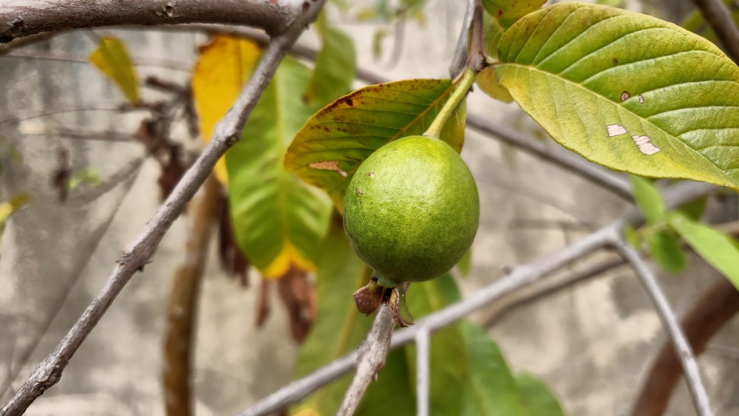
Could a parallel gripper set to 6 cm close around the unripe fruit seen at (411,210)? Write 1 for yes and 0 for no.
1
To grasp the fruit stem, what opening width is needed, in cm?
approximately 0.3 cm
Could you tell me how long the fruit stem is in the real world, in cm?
approximately 2.4 cm
